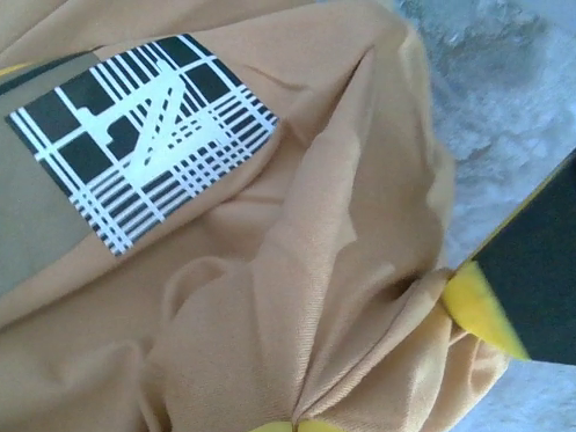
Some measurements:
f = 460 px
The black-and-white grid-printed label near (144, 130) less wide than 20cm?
yep
